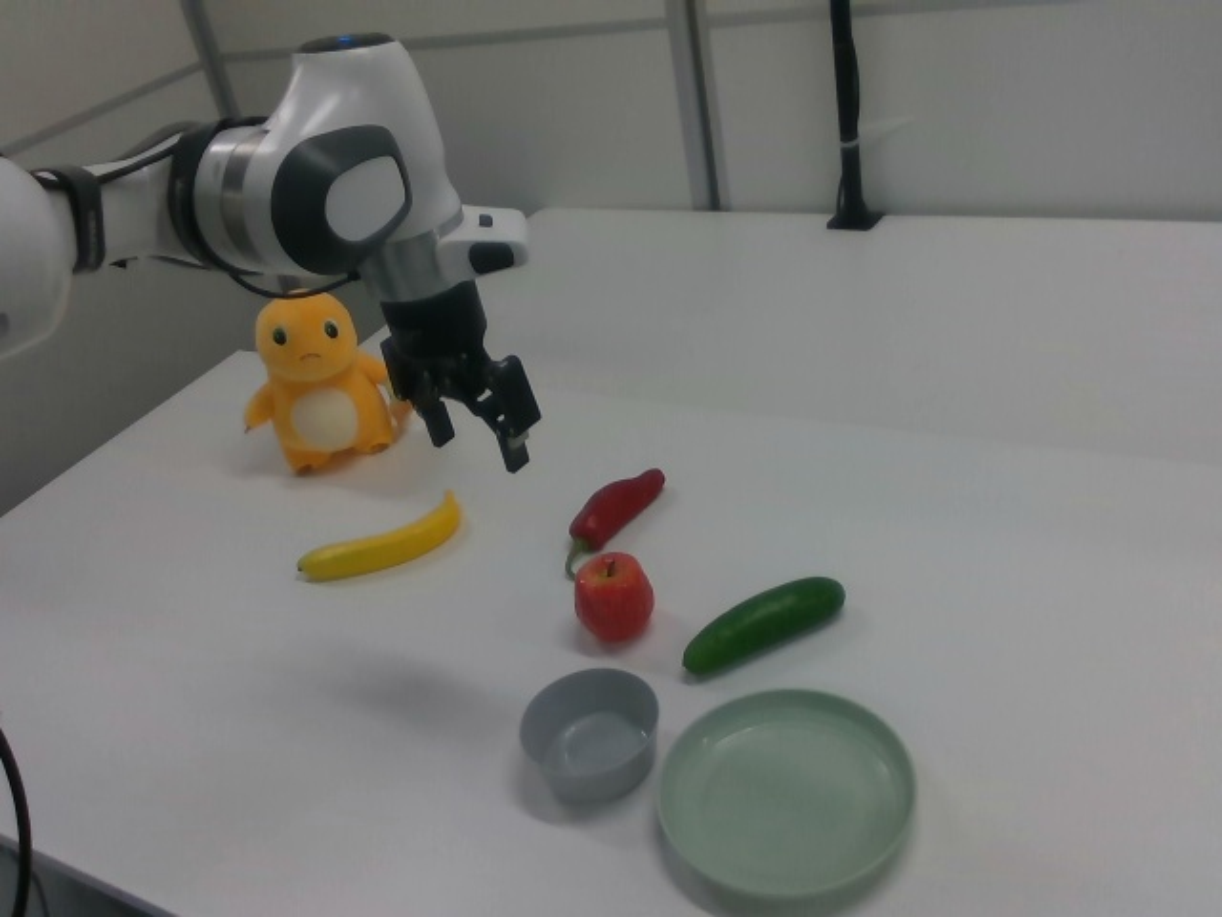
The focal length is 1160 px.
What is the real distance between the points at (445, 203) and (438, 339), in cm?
10.3
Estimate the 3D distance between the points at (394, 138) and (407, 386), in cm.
25.8
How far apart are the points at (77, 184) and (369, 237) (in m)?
0.178
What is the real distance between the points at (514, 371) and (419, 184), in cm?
15.9
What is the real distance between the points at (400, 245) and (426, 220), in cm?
2.6
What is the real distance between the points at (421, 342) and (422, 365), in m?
0.062
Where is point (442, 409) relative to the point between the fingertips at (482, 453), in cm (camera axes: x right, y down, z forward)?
-3.6, -3.8, 1.4
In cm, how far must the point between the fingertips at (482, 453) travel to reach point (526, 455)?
5.6
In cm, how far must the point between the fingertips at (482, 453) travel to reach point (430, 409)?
5.8
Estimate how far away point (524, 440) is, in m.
0.933
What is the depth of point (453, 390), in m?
0.914
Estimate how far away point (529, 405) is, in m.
0.905
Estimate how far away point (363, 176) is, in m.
0.745
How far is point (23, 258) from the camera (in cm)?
56.4
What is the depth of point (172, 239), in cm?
77.9
